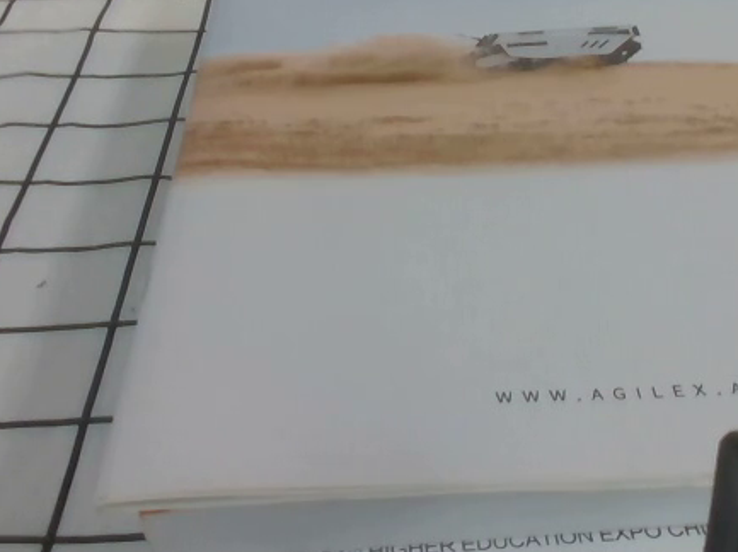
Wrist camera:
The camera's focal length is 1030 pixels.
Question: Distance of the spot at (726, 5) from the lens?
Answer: Depth: 33.6 cm.

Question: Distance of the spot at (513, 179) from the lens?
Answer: Depth: 26.9 cm.

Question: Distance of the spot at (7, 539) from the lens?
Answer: Depth: 26.8 cm.

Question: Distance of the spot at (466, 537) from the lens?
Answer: Depth: 21.1 cm.

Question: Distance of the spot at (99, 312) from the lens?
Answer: Depth: 33.3 cm.

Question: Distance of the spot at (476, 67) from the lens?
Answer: Depth: 31.5 cm.

